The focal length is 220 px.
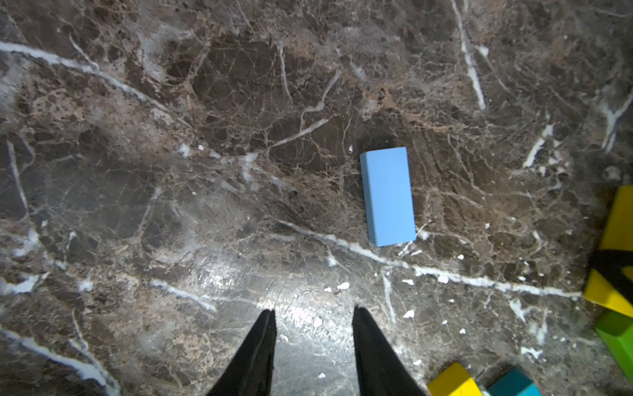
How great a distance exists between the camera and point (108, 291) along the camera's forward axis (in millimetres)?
147

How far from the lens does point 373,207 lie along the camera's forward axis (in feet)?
0.488

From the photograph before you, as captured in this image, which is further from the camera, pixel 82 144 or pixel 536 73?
pixel 536 73

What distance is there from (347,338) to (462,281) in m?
0.096

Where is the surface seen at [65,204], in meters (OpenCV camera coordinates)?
(-0.161, 0.007, 0.144)

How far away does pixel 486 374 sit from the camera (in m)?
0.171

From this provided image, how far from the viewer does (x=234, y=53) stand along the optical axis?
0.154 metres

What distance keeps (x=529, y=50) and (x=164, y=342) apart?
337 mm

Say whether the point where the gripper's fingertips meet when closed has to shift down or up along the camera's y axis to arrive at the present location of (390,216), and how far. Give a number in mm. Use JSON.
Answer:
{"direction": "up", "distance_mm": 35}

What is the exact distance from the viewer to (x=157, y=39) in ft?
0.489

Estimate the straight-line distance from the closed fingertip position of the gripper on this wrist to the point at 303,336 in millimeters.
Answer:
79

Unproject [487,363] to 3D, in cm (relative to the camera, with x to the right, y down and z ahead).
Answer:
(13.6, 12.3, 17.1)

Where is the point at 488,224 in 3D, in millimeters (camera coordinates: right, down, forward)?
(136, 23, 171)

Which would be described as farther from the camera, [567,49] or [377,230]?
[567,49]

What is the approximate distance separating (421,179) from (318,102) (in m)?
0.093

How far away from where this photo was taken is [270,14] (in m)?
0.156

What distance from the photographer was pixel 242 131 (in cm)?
15.5

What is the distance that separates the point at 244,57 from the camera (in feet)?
0.507

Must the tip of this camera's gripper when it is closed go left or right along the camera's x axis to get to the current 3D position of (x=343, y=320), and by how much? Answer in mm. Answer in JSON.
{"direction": "right", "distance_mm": 23}

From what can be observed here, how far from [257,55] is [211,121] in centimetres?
5.4

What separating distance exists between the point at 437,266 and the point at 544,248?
0.291 feet

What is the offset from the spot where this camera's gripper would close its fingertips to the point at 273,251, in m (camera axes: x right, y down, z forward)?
(-0.027, -0.011, 0.062)

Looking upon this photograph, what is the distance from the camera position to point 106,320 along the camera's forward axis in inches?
5.78

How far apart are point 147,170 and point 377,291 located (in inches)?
7.07

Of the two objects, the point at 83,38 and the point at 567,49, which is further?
the point at 567,49
